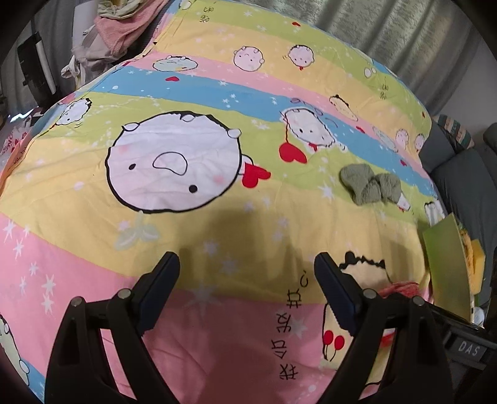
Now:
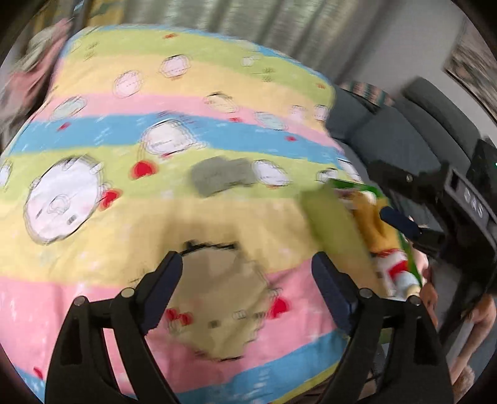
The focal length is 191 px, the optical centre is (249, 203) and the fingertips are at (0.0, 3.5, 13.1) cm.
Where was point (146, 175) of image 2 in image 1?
[296, 162]
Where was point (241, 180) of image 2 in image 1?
[391, 196]
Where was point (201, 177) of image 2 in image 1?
[361, 182]
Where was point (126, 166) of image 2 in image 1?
[271, 144]
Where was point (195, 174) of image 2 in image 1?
[353, 177]
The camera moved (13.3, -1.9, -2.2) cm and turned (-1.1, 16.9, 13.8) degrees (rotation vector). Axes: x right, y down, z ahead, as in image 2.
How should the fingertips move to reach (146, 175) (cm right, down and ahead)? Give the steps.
Same point in image 1: (296, 162)
Lens distortion: too large to triangulate
Depth ≈ 25.5 cm
Right of the camera ≈ -15.4 cm
Down from the camera ≈ -4.3 cm
From the fingertips = (right, down, depth) − fingertips = (-15.4, -4.3, 25.5) − (0.0, 3.5, 13.1) = (-15.4, -7.8, 12.4) cm
Is that point where the fingertips would close? no
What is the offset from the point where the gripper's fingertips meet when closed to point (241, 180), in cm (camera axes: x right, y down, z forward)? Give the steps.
Same point in image 1: (391, 196)
Lens distortion: too large to triangulate
Depth ≈ 28.2 cm
Right of the camera = (x − centre x) × depth / focal length = (241 − 249) × 28.2 / 191 = -1.2 cm
Down from the camera = (y − centre y) × depth / focal length = (180 − 203) × 28.2 / 191 = -3.4 cm
From the fingertips = (right, down, depth) − fingertips = (-1.2, -3.4, 28.2) − (0.0, 3.5, 13.1) = (-1.2, -6.9, 15.1) cm
Is that point where the fingertips would close? no
